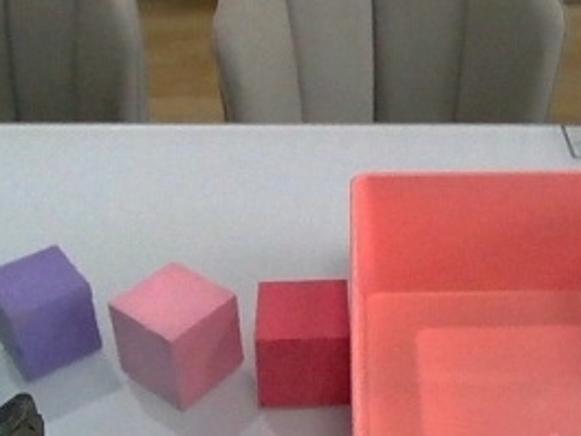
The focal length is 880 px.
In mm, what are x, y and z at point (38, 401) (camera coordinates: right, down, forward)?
(-169, 124, 596)

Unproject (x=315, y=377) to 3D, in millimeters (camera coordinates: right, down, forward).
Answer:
(17, 103, 562)

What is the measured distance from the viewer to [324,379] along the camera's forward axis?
22.17 inches

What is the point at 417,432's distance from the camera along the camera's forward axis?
54.8cm

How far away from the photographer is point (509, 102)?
109.9cm

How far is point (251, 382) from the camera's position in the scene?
602 millimetres

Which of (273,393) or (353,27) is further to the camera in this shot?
(353,27)

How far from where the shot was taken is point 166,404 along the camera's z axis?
0.590m

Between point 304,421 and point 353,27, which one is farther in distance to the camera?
point 353,27

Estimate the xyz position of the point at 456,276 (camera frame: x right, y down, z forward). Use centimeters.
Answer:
(12.7, 4.4, 66.1)

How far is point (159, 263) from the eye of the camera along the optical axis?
2.397 feet

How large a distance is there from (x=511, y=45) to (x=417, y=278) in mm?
513

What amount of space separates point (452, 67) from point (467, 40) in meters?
0.040

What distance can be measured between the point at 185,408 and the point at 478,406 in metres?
0.193

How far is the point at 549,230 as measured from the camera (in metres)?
0.634

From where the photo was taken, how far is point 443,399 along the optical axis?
0.574 m

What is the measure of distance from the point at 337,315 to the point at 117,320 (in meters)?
0.146

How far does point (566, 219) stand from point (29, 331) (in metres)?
0.383

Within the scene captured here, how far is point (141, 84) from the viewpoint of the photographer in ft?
3.785

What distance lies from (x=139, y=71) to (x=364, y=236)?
0.606 meters
